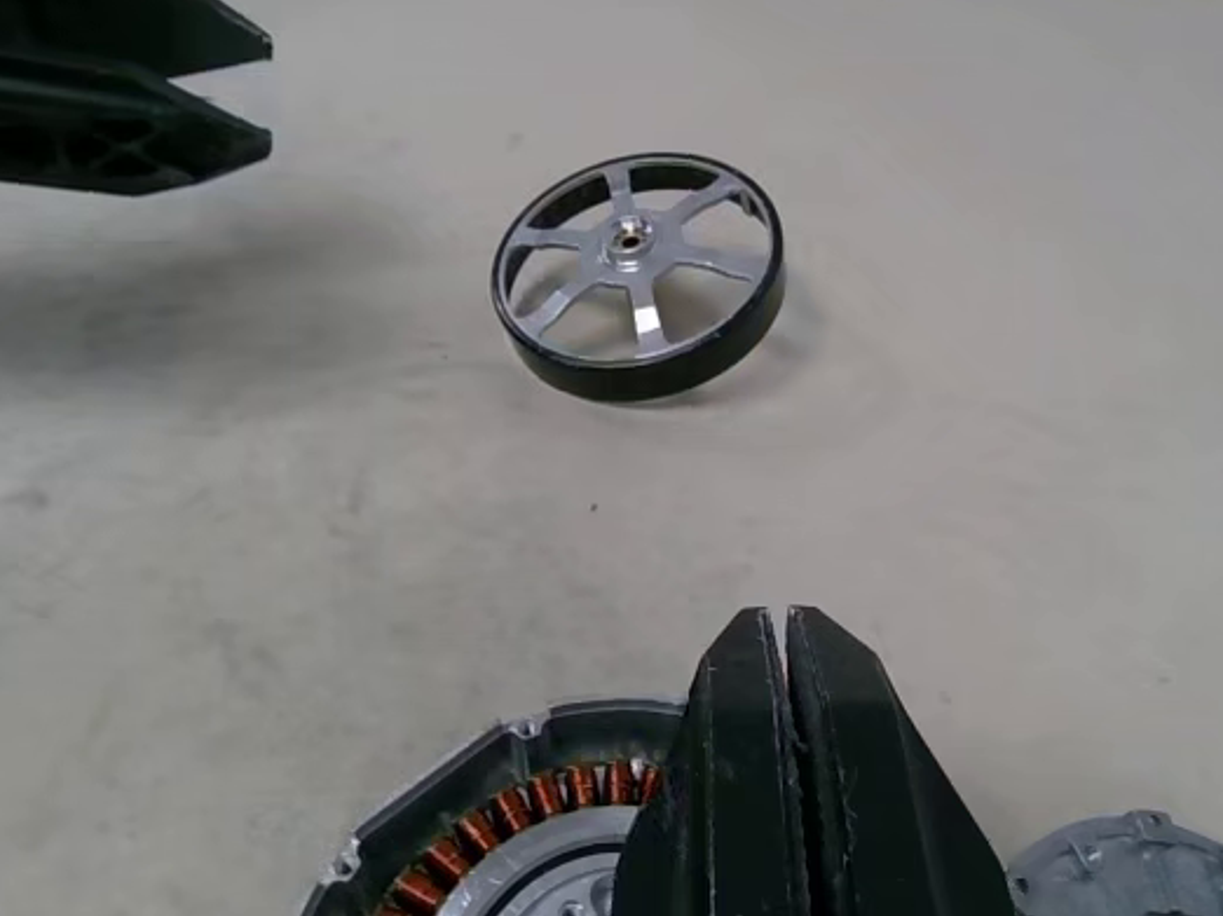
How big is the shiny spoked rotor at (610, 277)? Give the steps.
True span ≈ 7.7 cm
Endpoints: (493, 277), (781, 277)
Span in pixels = 781 - 493 = 288 px
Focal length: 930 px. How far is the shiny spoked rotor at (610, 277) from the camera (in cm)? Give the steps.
Distance = focal length × true span / span in pixels = 930 × 7.7 / 288 = 24.9 cm
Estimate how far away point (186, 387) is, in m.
0.231
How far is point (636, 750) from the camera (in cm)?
14.3
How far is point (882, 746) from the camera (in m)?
0.074
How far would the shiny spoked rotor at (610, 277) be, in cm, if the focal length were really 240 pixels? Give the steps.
Distance = focal length × true span / span in pixels = 240 × 7.7 / 288 = 6.4 cm
